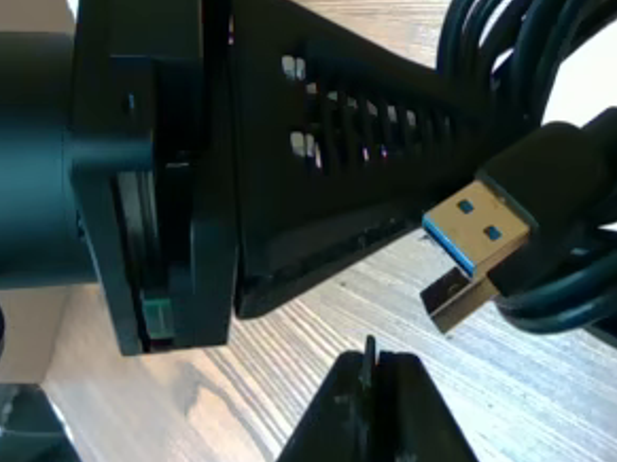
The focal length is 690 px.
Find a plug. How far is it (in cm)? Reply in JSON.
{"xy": [507, 221], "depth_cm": 12.5}
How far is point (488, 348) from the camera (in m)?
0.384
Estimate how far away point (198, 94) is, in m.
0.124
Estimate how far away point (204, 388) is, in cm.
57.7
